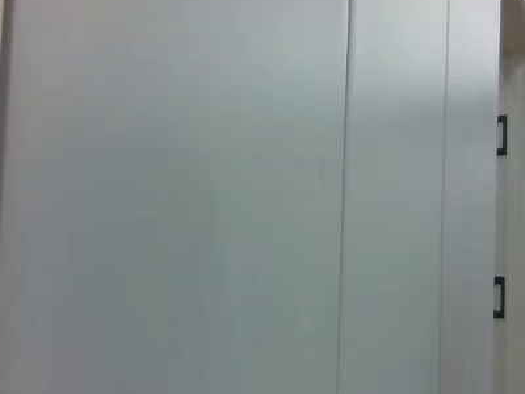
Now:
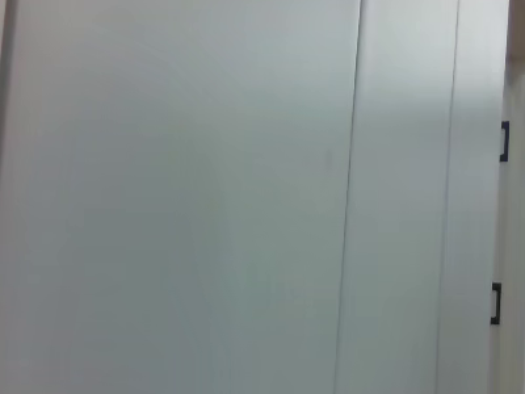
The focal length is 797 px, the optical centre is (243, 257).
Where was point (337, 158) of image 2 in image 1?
[332, 163]
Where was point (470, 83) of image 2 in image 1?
[464, 80]
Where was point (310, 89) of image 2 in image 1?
[301, 97]
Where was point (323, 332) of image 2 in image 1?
[324, 337]
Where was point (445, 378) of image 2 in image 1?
[450, 376]
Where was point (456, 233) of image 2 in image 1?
[455, 230]
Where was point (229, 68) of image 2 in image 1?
[218, 82]
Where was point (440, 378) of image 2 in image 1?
[444, 376]
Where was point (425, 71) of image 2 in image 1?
[418, 71]
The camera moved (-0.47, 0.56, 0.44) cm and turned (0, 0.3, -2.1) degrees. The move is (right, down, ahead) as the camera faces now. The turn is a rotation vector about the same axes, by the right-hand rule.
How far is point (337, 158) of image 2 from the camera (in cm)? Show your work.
Same point in image 1: (332, 163)
Lens distortion: small
With the camera's turn undone = (332, 163) rotated by (0, -0.3, 2.1) degrees = (331, 166)
Shift in y = 166 - 158 = 8 px, too small to triangulate
Depth ≈ 57.7 cm
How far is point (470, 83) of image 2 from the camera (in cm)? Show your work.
Same point in image 1: (464, 80)
Lens distortion: small
With the camera's turn undone = (464, 80) rotated by (0, -0.3, 2.1) degrees = (466, 88)
Shift in y = 88 - 83 = 5 px, too small to triangulate
Depth ≈ 102.2 cm
